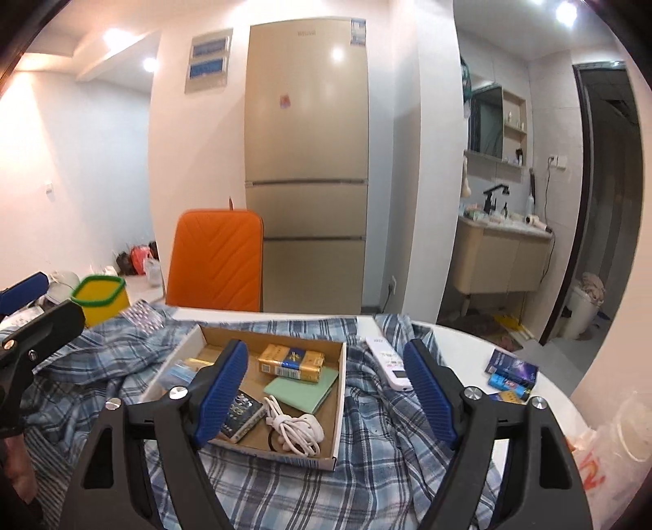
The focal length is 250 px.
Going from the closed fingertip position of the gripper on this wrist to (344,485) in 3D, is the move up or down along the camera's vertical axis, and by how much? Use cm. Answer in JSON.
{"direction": "down", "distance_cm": 17.3}

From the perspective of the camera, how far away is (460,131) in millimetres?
944

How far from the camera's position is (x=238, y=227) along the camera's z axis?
629 mm

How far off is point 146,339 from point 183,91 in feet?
5.572

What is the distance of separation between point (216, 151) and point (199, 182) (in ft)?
0.772

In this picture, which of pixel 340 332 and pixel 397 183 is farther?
pixel 397 183

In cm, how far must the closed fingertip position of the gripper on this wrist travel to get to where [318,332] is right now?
32.9

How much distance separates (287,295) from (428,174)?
88.9cm

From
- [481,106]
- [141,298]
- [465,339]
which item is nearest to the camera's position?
[465,339]

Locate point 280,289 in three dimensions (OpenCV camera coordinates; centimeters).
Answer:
(-21.7, 6.8, 117.7)

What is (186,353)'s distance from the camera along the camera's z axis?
329 mm

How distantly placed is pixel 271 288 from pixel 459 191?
1.045 m

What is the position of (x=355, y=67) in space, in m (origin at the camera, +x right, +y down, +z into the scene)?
(0.126, -0.873, 0.780)

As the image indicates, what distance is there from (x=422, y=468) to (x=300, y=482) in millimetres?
127

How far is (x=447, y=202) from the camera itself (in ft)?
3.564

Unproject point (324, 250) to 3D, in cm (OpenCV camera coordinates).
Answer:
(-0.4, -10.7, 110.5)

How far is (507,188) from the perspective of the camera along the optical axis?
4.047 ft

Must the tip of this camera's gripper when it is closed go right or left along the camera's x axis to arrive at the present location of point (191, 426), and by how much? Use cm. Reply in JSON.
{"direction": "left", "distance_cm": 4.3}

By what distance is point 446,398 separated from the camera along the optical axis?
70 millimetres

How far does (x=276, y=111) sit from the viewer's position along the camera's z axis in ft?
2.811

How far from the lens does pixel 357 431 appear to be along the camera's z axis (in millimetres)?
248

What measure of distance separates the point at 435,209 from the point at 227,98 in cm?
141.5

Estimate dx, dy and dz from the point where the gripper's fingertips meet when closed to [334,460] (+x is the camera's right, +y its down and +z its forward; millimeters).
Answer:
(7, 139, 61)

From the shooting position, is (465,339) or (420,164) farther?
(420,164)

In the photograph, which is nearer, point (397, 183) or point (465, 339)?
point (465, 339)

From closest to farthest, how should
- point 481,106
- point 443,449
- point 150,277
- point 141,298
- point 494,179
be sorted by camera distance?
point 443,449 < point 481,106 < point 494,179 < point 141,298 < point 150,277

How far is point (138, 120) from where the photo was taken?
2107 mm
